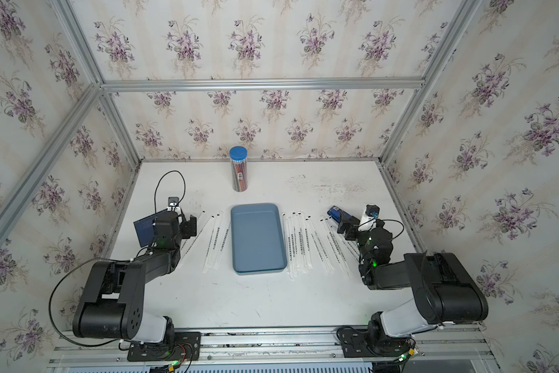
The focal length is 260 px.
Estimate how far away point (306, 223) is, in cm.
101.0
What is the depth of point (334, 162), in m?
1.255
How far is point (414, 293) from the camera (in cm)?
50.4
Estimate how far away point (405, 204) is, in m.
1.138
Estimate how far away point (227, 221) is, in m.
1.018
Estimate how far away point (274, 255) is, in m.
0.935
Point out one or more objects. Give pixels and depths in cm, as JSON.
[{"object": "pencil tube with blue lid", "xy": [238, 154], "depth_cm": 97.8}]
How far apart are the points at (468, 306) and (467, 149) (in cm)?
60.6
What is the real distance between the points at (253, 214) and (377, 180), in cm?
59.6
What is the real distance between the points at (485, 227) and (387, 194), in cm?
37.1
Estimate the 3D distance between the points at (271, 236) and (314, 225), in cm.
17.7
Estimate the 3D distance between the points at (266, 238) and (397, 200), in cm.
62.5
